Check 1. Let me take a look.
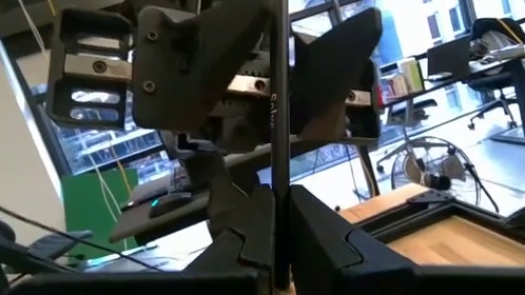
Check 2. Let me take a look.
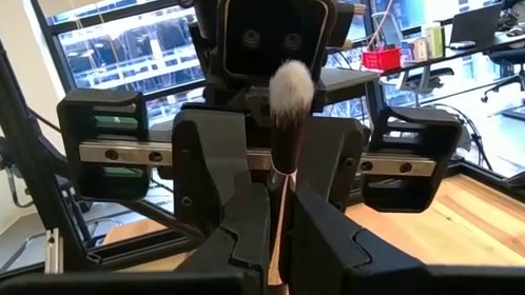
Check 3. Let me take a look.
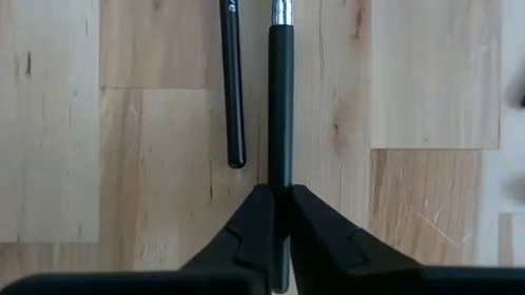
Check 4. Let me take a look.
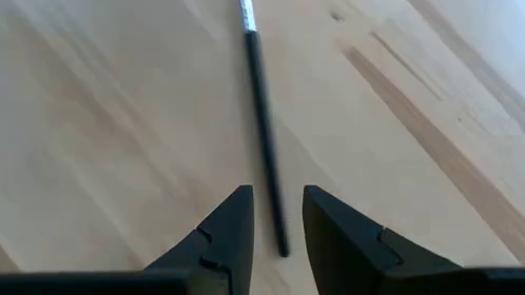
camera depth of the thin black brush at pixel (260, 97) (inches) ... 6.2
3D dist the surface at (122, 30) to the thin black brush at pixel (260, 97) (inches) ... 2.8
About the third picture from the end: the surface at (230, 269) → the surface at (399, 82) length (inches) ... 131.9
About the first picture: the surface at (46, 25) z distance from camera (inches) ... 116.3
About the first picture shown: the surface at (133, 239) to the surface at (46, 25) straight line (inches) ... 112.8
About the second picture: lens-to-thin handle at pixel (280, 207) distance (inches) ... 3.7
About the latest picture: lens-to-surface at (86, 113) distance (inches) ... 6.0
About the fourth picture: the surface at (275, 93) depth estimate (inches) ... 6.2
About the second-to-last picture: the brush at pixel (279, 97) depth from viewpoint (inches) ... 3.5
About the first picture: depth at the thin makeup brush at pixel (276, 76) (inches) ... 3.9
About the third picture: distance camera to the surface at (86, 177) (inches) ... 3.6
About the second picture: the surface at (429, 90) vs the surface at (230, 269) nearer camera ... surface at (230, 269)
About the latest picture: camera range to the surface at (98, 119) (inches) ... 6.0
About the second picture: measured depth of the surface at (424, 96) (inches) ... 123.4
